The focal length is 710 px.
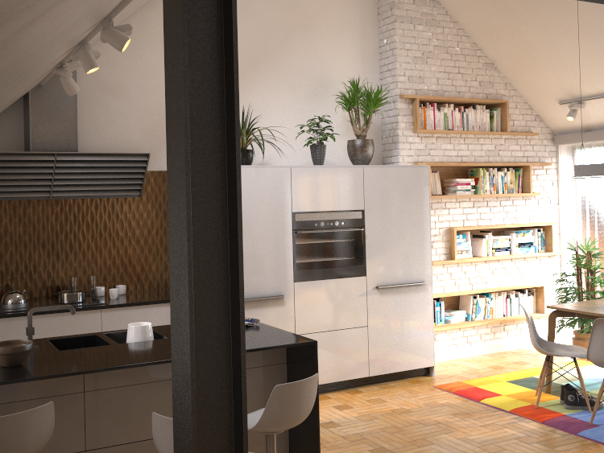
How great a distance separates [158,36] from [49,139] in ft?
4.71

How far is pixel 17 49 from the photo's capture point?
1932mm

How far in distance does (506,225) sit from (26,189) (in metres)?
4.97

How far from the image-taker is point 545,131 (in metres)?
8.25

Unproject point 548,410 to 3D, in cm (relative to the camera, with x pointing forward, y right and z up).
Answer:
(569, 190, -142)

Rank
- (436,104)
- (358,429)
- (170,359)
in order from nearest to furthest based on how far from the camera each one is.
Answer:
(170,359) < (358,429) < (436,104)

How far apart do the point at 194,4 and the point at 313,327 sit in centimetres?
479

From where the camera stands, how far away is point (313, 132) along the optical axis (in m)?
6.57

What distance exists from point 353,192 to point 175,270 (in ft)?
15.7

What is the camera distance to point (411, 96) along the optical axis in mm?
7219

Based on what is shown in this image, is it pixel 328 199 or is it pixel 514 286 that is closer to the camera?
pixel 328 199

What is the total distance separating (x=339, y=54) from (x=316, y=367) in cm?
409

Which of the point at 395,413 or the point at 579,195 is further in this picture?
the point at 579,195

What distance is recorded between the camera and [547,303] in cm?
829

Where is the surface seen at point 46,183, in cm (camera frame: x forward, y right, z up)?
(569, -207, 35)

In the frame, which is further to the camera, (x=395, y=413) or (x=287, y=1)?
(x=287, y=1)

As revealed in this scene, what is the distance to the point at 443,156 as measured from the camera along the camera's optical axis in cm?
753

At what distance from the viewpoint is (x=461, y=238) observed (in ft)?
25.4

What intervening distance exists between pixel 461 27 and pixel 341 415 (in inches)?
170

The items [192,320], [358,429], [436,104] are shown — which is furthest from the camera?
[436,104]

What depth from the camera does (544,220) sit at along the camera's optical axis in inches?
325

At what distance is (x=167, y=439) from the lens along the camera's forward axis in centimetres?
284

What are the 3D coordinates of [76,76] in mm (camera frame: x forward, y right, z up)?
(5940, -1914, 1279)
